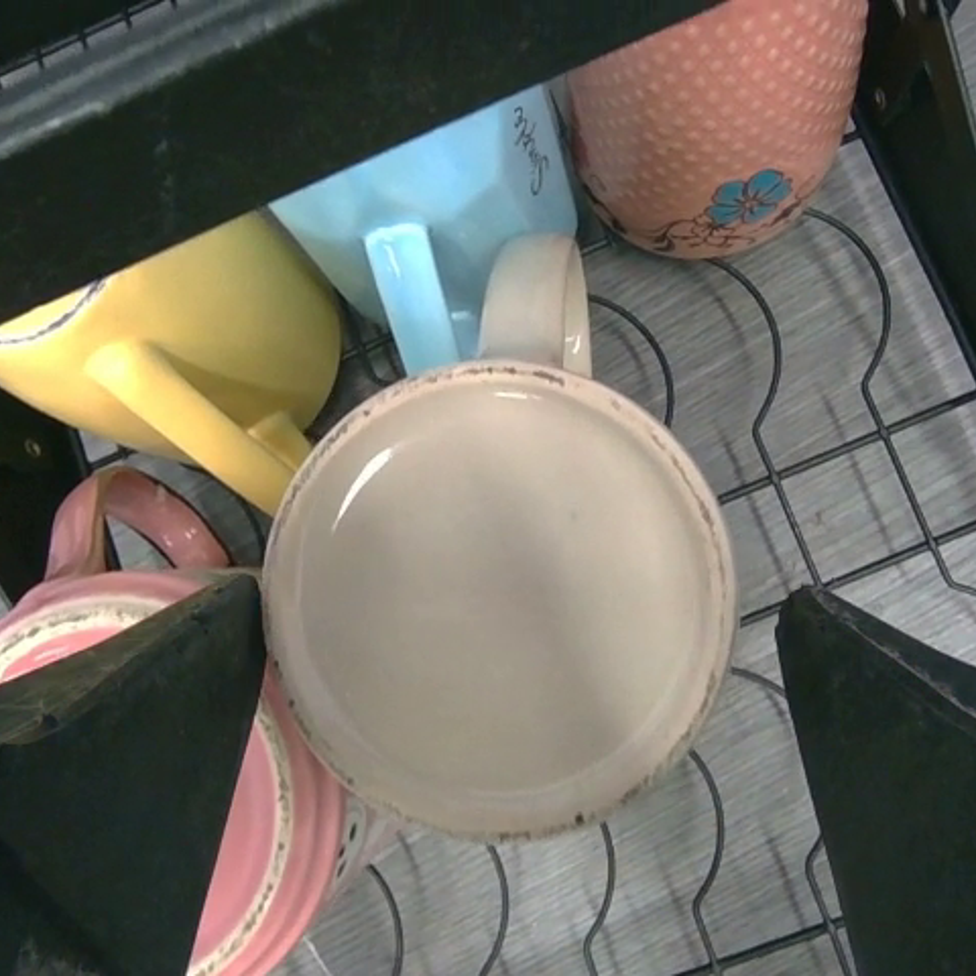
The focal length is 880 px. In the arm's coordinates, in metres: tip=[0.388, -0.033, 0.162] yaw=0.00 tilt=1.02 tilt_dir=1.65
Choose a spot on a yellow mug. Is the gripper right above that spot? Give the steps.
Yellow mug: at (194, 328)
Spot straight below the gripper: (518, 605)
Gap right in the image ~ -0.084 m
Gap up in the image ~ 0.066 m
Image right, in the arm's axes = (cos(yaw), sin(yaw)) = (cos(0.00), sin(0.00)) = (1.000, 0.000)
Image up, in the arm's axes = (-sin(yaw), cos(yaw)) = (0.000, 1.000)
Move = gap right * image right + gap up * image up = -0.084 * (1.000, 0.000) + 0.066 * (0.000, 1.000) = (-0.084, 0.066) m
Target = tip + move = (0.388, -0.033) + (-0.084, 0.066) = (0.304, 0.033) m
Length of the move = sqrt((-0.084)**2 + 0.066**2) = 0.107 m
Lined up (within 0.02 m)? 0.107 >= 0.02, so no
